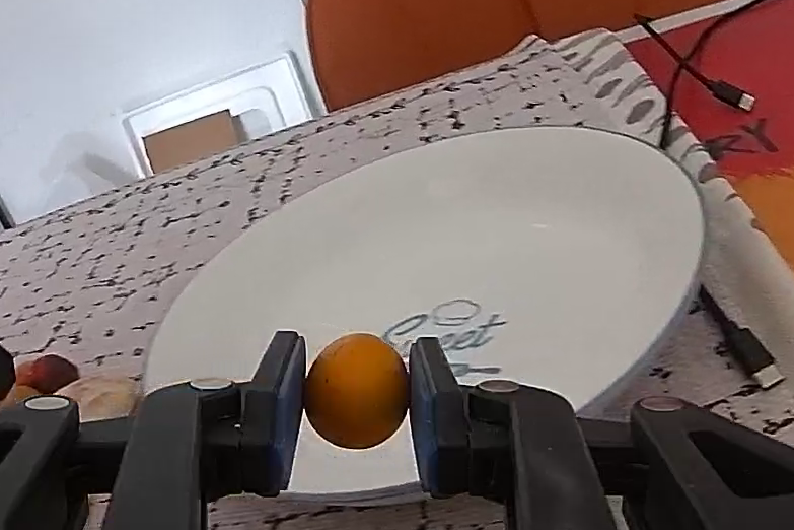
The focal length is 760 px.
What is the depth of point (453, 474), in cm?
9.1
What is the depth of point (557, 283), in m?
0.272
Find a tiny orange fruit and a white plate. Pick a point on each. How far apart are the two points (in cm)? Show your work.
Tiny orange fruit: pixel (354, 381), depth ≈ 11.6 cm
White plate: pixel (546, 253), depth ≈ 28.9 cm
Offset across the image ≈ 7.3 cm
Depth offset = 28.9 - 11.6 = 17.3 cm
Straight-line distance = √(offset across the image² + depth offset²) = √(7.3² + 17.3²) = 18.8 cm
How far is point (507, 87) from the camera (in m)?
0.470
